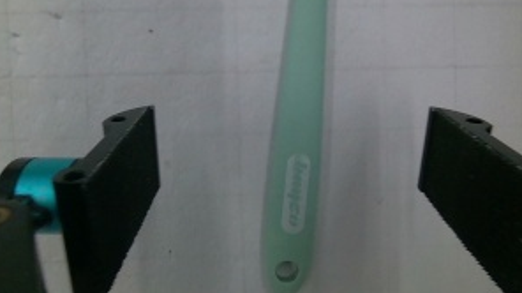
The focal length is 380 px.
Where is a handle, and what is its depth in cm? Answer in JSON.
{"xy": [300, 145], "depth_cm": 12.3}
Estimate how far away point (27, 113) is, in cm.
12.0
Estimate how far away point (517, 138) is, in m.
0.127
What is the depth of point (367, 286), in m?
0.127
